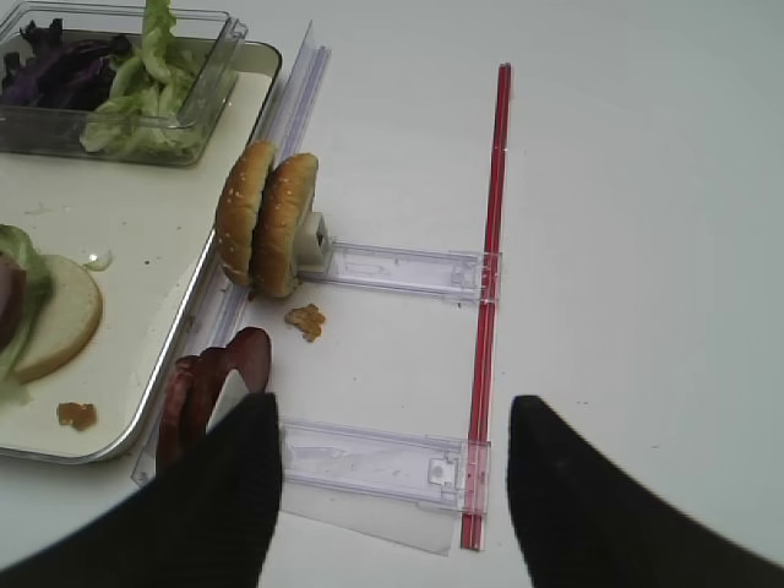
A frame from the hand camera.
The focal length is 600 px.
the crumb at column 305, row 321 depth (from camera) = 38 centimetres
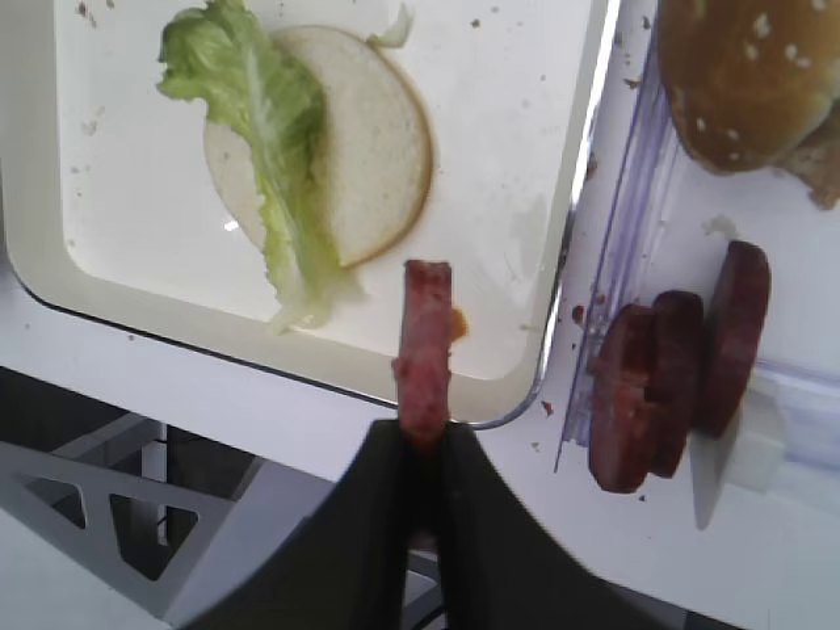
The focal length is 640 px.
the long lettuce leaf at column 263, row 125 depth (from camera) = 22 centimetres
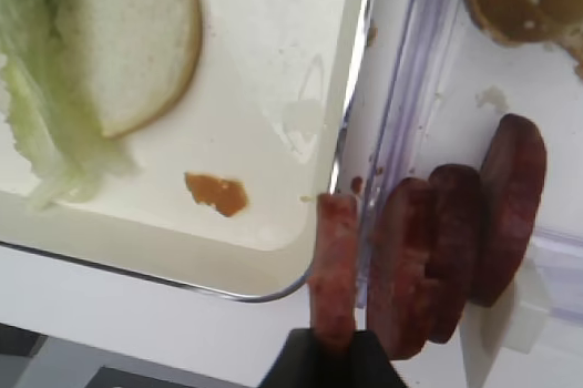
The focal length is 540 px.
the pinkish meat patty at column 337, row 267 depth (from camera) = 12 centimetres
